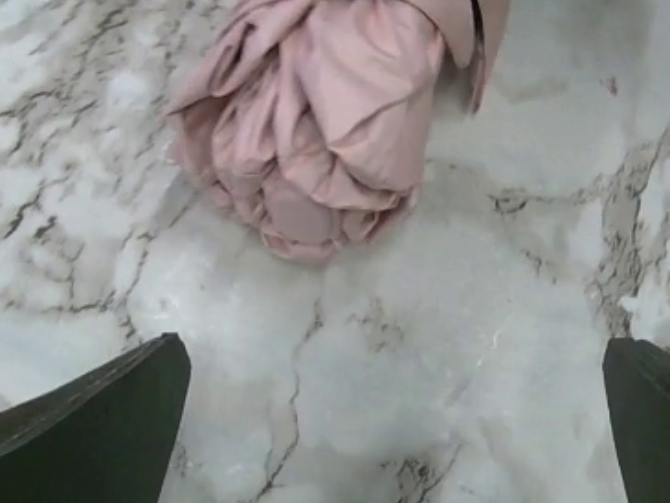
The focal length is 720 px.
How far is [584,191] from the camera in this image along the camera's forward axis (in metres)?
0.234

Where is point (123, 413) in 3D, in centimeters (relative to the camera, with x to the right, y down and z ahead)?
(-3.4, 2.7, 12.4)

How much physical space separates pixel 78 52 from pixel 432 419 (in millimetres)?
141

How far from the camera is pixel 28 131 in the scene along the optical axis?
0.656 ft

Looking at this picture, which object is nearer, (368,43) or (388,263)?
(368,43)

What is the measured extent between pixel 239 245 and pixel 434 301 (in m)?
0.057

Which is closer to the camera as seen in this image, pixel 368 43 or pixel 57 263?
pixel 368 43

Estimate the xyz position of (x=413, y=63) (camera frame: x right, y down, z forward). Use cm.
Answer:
(1.8, -4.2, 16.0)

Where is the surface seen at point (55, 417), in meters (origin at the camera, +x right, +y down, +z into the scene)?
(-0.039, 0.023, 0.105)

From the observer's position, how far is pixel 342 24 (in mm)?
162

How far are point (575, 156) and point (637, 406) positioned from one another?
13.4cm

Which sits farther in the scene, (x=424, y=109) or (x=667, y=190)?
(x=667, y=190)

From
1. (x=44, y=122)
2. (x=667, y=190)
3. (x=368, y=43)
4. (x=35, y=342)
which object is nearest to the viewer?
(x=368, y=43)

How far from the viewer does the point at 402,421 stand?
7.62 inches

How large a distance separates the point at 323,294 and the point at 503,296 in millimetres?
55

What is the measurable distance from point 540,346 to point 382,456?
5.9cm

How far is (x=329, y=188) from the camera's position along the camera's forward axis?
0.167 metres

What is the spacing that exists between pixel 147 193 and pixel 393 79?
0.079 metres

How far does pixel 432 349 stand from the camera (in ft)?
0.664

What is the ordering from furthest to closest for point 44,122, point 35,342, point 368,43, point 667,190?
point 667,190, point 44,122, point 35,342, point 368,43

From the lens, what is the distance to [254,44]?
0.544ft

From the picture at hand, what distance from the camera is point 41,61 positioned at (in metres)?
0.208

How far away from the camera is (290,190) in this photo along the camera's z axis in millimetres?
171
